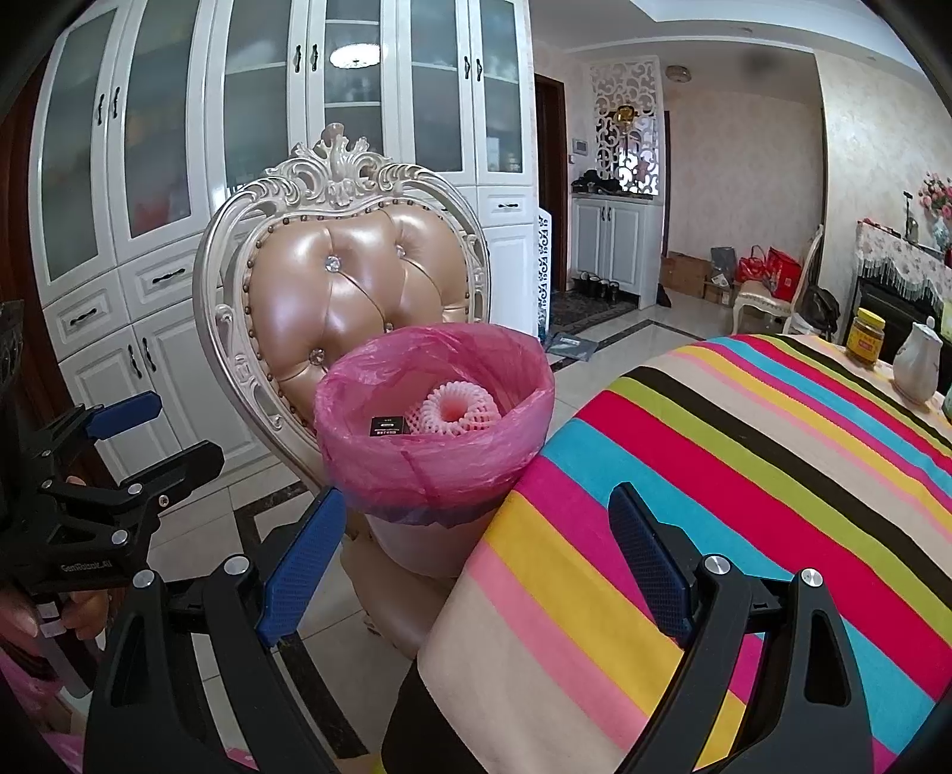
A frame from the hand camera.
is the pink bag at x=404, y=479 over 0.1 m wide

yep

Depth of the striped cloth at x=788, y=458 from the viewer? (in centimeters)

26.8 cm

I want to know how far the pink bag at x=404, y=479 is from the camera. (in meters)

0.278 m

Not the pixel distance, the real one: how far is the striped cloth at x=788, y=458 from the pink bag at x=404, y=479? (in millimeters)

370 mm

